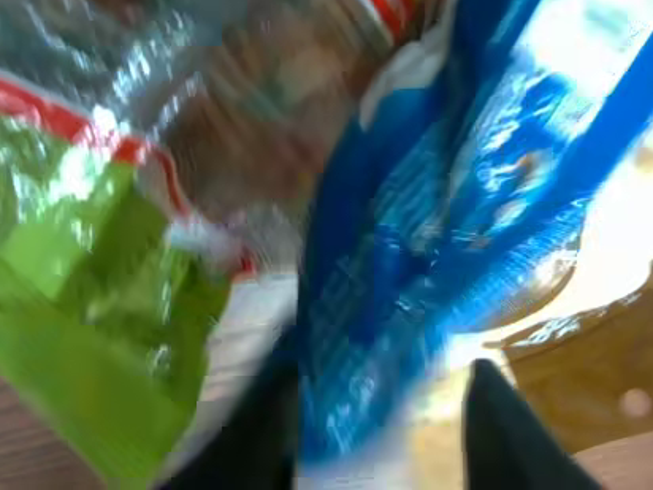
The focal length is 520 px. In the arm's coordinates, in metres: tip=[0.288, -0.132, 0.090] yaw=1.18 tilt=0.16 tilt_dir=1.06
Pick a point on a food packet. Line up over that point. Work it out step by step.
Food packet: at (126, 62)
Where the gripper would land: (328, 175)
Error right in the image ≈ -0.060 m
Error up in the image ≈ 0.041 m
Image right, in the arm's axes = (cos(yaw), sin(yaw)) = (cos(1.18), sin(1.18)) = (0.381, 0.925)
Image up, in the arm's axes = (-sin(yaw), cos(yaw)) = (-0.925, 0.381)
Move = error right · image right + error up · image up = -0.060 · (0.381, 0.925) + 0.041 · (-0.925, 0.381) = (-0.061, -0.040) m
Target = tip + move = (0.288, -0.132) + (-0.061, -0.040) = (0.227, -0.172) m
Distance to move = √((-0.061)² + (-0.040)²) = 0.073 m
Lined up before moving (within 0.02 m)? 0.073 ≥ 0.02, so no
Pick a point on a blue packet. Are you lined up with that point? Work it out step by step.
Blue packet: at (512, 103)
Where the gripper would land: (328, 175)
Error right in the image ≈ 0.022 m
Error up in the image ≈ 0.052 m
Image right, in the arm's axes = (cos(yaw), sin(yaw)) = (cos(1.18), sin(1.18)) = (0.381, 0.925)
Image up, in the arm's axes = (-sin(yaw), cos(yaw)) = (-0.925, 0.381)
Move = error right · image right + error up · image up = 0.022 · (0.381, 0.925) + 0.052 · (-0.925, 0.381) = (-0.040, 0.040) m
Target = tip + move = (0.288, -0.132) + (-0.040, 0.040) = (0.248, -0.092) m
Distance to move = √((-0.040)² + 0.040²) = 0.057 m
Lined up (within 0.02 m)? 0.057 ≥ 0.02, so no
